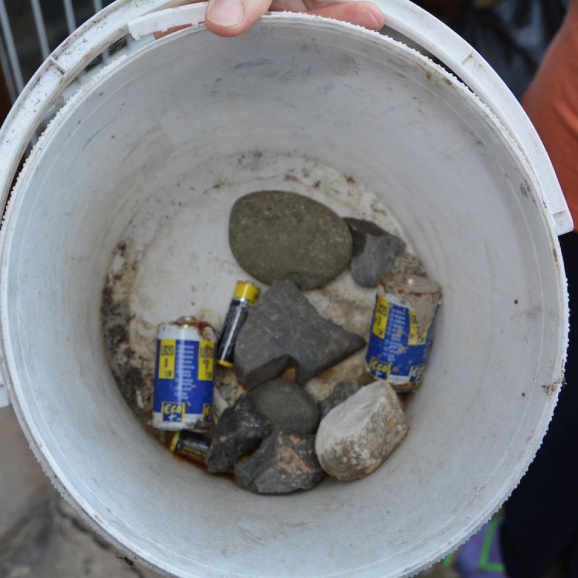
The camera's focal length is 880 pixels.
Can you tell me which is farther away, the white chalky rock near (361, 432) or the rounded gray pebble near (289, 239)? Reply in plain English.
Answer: Out of the white chalky rock near (361, 432) and the rounded gray pebble near (289, 239), the one further from the camera is the rounded gray pebble.
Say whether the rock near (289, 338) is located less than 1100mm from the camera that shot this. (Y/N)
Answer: Y.
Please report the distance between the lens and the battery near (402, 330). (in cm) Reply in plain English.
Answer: The z-distance from the camera to the battery near (402, 330) is 46.1cm.
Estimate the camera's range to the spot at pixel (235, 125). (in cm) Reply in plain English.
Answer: The spot at pixel (235, 125) has a depth from the camera of 48.8cm.
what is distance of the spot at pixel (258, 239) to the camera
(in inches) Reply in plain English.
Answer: The camera is separated from the spot at pixel (258, 239) by 20.0in.
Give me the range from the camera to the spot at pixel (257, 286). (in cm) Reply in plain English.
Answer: The distance between the lens and the spot at pixel (257, 286) is 51.3cm.
